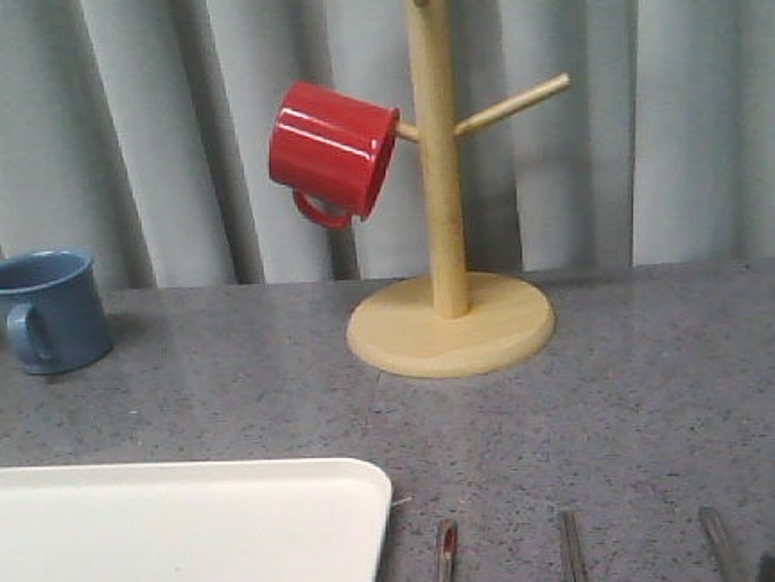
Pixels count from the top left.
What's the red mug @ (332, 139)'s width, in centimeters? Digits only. 7.5
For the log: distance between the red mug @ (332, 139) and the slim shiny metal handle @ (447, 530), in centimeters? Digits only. 26.2
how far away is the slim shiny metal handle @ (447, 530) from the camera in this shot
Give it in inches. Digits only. 17.6
